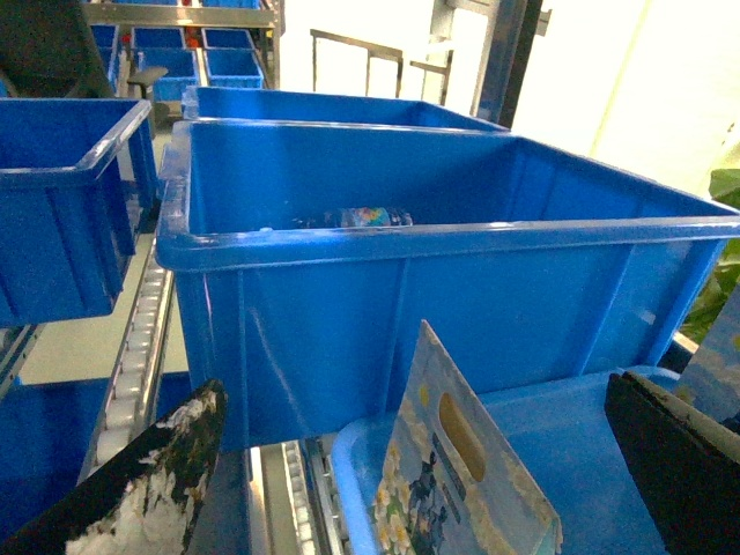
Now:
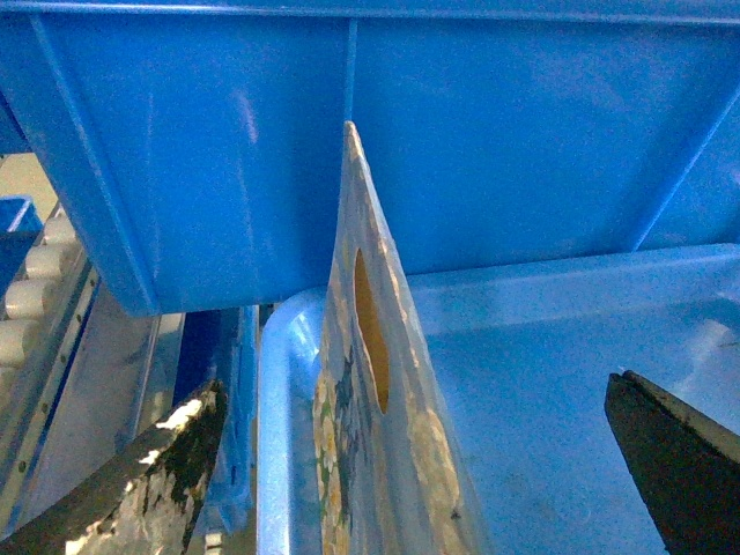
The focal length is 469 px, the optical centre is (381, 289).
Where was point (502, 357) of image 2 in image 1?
hidden
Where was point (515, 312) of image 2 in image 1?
[513, 429]
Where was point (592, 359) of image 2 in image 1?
[573, 460]
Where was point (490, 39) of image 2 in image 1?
[492, 263]
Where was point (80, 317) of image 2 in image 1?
hidden
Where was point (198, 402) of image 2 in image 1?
on the gripper
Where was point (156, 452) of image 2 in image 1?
on the gripper
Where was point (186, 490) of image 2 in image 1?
on the gripper
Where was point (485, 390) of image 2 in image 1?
hidden
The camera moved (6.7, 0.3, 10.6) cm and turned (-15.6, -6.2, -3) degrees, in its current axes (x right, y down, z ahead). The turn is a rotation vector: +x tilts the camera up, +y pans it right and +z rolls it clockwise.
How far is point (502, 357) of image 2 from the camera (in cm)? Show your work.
In image 1: hidden, so can't triangulate
Depth ≈ 26.9 cm
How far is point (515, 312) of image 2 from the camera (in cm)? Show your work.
In image 1: (513, 429)
Lens distortion: small
With the camera's turn undone = (513, 429) rotated by (15.6, 6.2, 3) degrees = (558, 308)
Disparity in x = 558 − 515 = 43 px
Pixels from centre = 558 − 381 = 177 px
Depth = (focal length × move right − pixels from centre × move ahead) / disparity = (469 × 6.7 − 177 × 10.6) / 43 = (3142.3 − 1876.2) / 43 = 1266.1 / 43 = 29.4 cm
